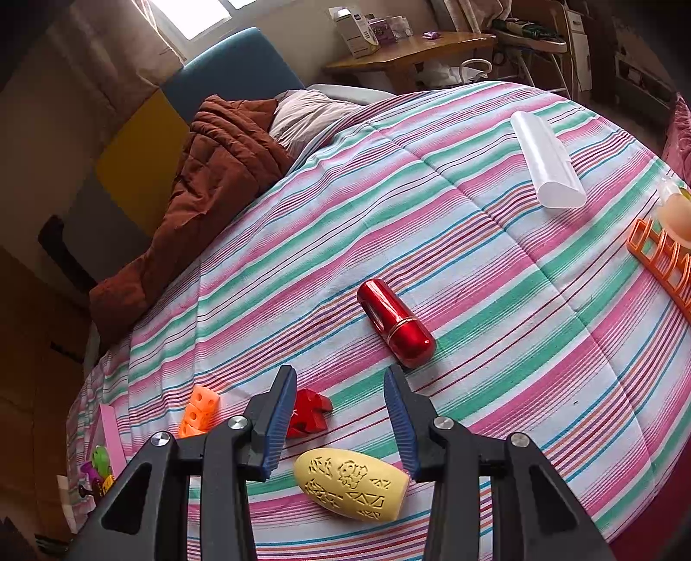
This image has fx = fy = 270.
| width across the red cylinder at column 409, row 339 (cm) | 2.5 |
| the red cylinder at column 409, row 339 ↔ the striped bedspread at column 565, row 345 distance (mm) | 110 |
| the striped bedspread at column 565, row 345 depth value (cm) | 12.5 |
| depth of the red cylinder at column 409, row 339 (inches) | 6.2 |
